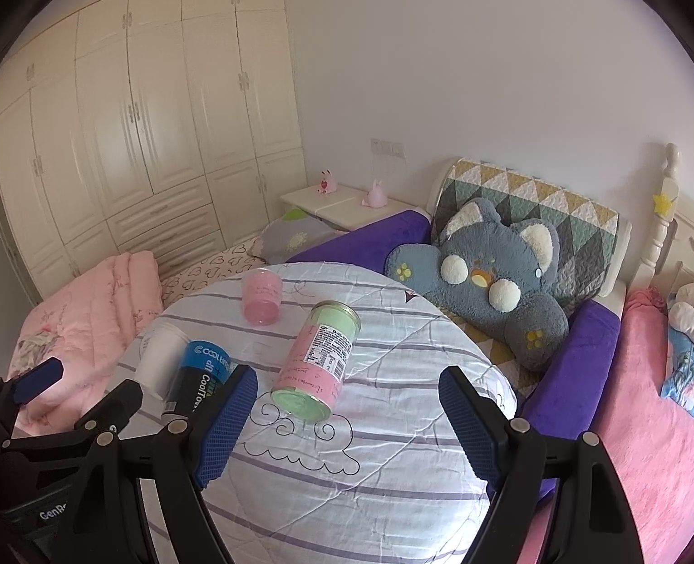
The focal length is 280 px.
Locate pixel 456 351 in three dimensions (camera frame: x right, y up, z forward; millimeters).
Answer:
(140, -87, 331)

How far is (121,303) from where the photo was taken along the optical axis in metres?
0.851

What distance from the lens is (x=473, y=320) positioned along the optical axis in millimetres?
752

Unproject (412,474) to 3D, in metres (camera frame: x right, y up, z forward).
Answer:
(0.062, -0.179, 0.212)

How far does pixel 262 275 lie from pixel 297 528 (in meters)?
0.341

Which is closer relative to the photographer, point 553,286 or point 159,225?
point 553,286

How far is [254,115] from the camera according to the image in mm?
1685

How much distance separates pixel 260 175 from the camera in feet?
6.346

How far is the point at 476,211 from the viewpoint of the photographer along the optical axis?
792mm

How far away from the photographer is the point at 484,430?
69 millimetres

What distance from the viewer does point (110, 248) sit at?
1.400 meters

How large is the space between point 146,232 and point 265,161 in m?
1.012

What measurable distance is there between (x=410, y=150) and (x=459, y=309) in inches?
33.70

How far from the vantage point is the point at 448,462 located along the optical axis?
217 millimetres

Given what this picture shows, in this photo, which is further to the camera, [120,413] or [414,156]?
[414,156]

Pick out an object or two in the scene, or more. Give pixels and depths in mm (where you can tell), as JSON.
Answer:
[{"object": "green-pink canister", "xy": [318, 360], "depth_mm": 268}, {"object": "pink blanket", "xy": [647, 417]}]

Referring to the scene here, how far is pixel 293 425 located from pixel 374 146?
148.7cm

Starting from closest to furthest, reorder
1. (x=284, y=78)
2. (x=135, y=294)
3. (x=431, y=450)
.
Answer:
(x=431, y=450)
(x=135, y=294)
(x=284, y=78)
